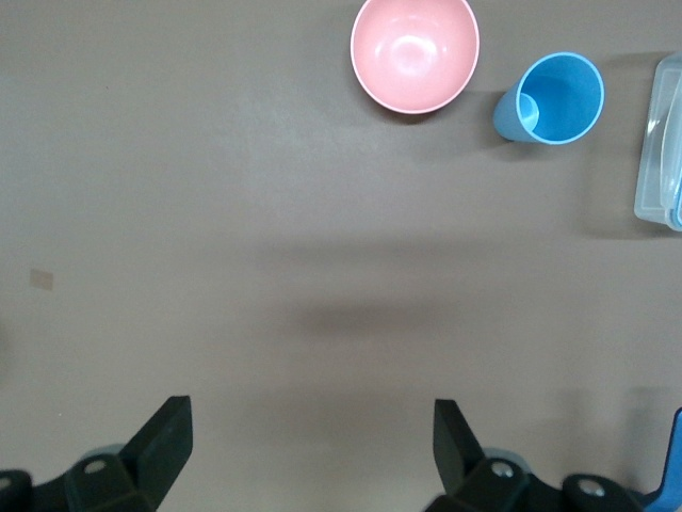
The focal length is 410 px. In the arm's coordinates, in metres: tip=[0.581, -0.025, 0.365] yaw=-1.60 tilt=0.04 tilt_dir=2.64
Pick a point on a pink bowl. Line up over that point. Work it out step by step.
Pink bowl: at (412, 47)
Going straight down, the gripper lands at: (337, 261)
Error right in the picture ≈ 0.088 m
Error up in the picture ≈ 0.248 m
Picture right, in the arm's axes = (cos(yaw), sin(yaw)) = (cos(-1.60), sin(-1.60)) = (-0.029, -1.000)
Picture up, in the arm's axes = (-sin(yaw), cos(yaw)) = (1.000, -0.029)
Move = error right * picture right + error up * picture up = 0.088 * (-0.029, -1.000) + 0.248 * (1.000, -0.029) = (0.245, -0.095) m
Goal = tip + move = (0.581, -0.025) + (0.245, -0.095) = (0.826, -0.120) m
Length of the move = sqrt(0.245^2 + (-0.095)^2) = 0.263 m
Lined up already (within 0.02 m)? 0.263 >= 0.02, so no
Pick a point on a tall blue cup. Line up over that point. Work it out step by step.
Tall blue cup: at (552, 106)
Going straight down, the gripper lands at: (337, 261)
Error right in the picture ≈ 0.244 m
Error up in the picture ≈ 0.179 m
Picture right, in the arm's axes = (cos(yaw), sin(yaw)) = (cos(-1.60), sin(-1.60)) = (-0.029, -1.000)
Picture up, in the arm's axes = (-sin(yaw), cos(yaw)) = (1.000, -0.029)
Move = error right * picture right + error up * picture up = 0.244 * (-0.029, -1.000) + 0.179 * (1.000, -0.029) = (0.172, -0.249) m
Goal = tip + move = (0.581, -0.025) + (0.172, -0.249) = (0.753, -0.274) m
Length of the move = sqrt(0.172^2 + (-0.249)^2) = 0.303 m
Lined up already (within 0.02 m)? 0.303 >= 0.02, so no
